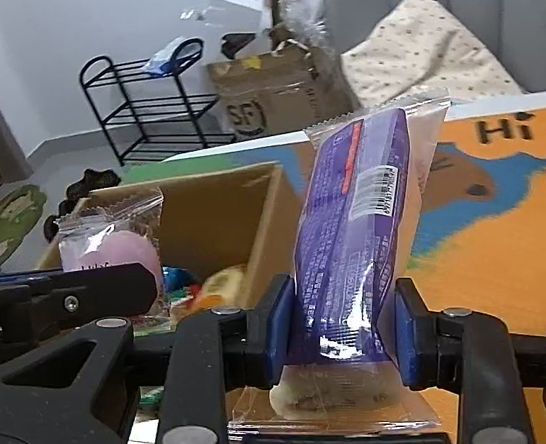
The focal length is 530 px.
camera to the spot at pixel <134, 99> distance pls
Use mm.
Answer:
2472
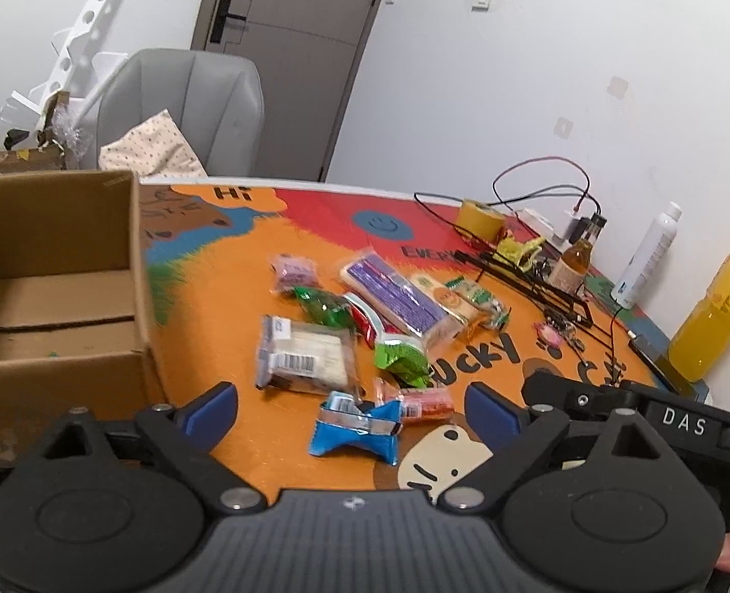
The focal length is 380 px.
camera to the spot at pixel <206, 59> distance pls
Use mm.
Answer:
881
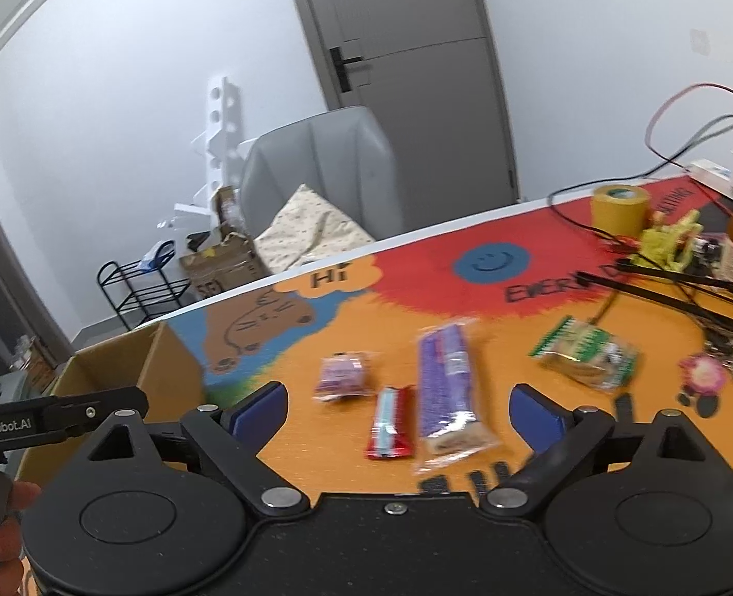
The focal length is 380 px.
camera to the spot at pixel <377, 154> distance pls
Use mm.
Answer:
966
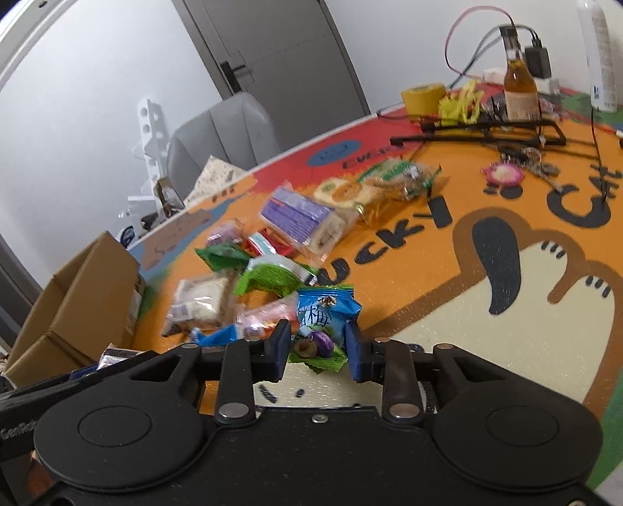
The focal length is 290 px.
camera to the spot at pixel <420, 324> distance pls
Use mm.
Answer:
172
